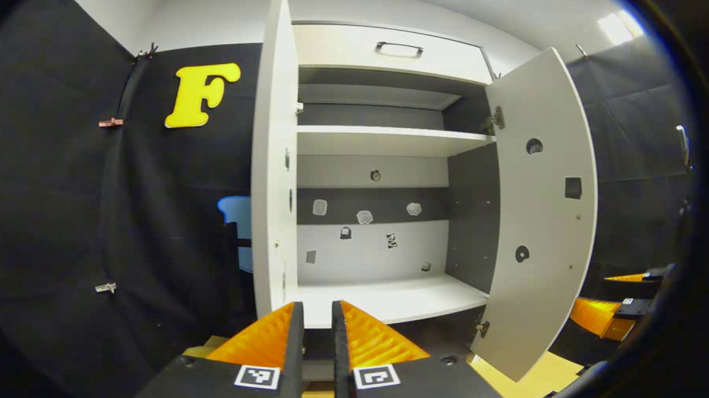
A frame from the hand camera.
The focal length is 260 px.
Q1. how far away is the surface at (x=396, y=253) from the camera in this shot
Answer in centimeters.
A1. 69.6 centimeters

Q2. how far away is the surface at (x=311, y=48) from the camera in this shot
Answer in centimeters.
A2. 42.2 centimeters

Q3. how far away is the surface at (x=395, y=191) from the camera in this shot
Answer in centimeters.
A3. 70.2 centimeters

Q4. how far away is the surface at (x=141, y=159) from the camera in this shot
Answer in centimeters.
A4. 60.2 centimeters

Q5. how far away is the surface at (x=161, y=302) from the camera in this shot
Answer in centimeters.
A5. 61.9 centimeters

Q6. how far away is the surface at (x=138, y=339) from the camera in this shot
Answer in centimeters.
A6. 57.5 centimeters

